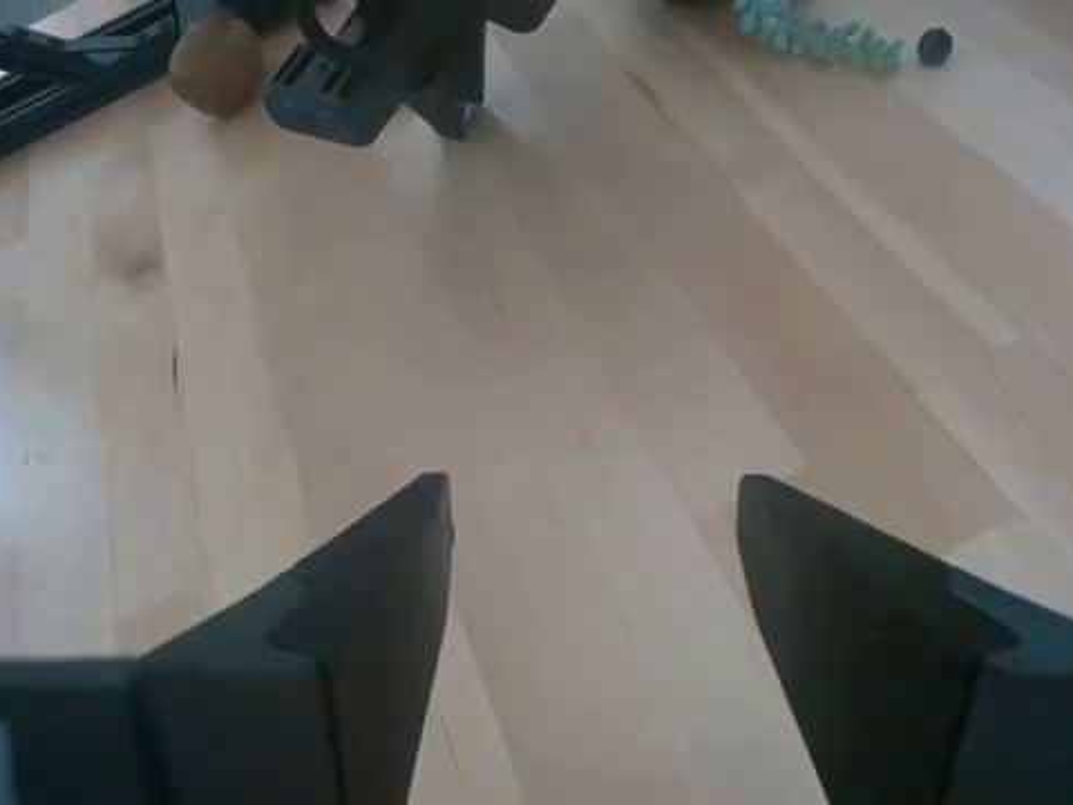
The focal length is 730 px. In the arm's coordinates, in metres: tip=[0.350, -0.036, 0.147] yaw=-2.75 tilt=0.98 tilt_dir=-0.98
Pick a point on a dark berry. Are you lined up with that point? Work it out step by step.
Dark berry: pixel (935, 45)
Where the gripper would land if it went straight down: (690, 716)
Error right in the image ≈ 0.147 m
Error up in the image ≈ 0.277 m
Image right, in the arm's axes = (cos(yaw), sin(yaw)) = (cos(-2.75), sin(-2.75)) = (-0.924, -0.382)
Image up, in the arm's axes = (-sin(yaw), cos(yaw)) = (0.382, -0.924)
Move = error right × image right + error up × image up = 0.147 × (-0.924, -0.382) + 0.277 × (0.382, -0.924) = (-0.030, -0.312) m
Target = tip + move = (0.350, -0.036) + (-0.030, -0.312) = (0.320, -0.348) m
Length of the move = √((-0.030)² + (-0.312)²) = 0.313 m
Lined up (within 0.02 m)? 0.313 ≥ 0.02, so no
